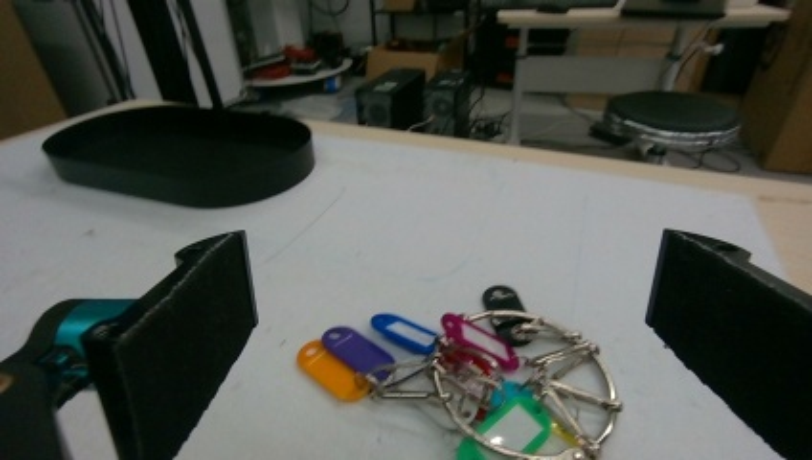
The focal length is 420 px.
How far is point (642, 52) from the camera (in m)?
2.070
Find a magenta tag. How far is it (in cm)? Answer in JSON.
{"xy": [464, 330], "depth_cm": 21.4}
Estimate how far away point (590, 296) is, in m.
0.258
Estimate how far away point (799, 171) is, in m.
1.697
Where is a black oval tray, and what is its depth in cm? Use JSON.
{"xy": [192, 158], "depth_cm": 45.0}
